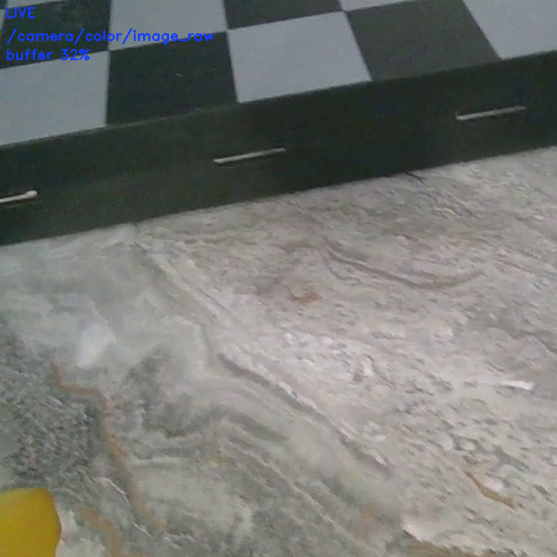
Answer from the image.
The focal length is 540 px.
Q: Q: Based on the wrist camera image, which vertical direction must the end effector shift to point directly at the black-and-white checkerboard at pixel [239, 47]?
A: up
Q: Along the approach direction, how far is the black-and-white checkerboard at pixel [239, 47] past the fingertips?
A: 12.6 cm
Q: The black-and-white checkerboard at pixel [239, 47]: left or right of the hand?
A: left
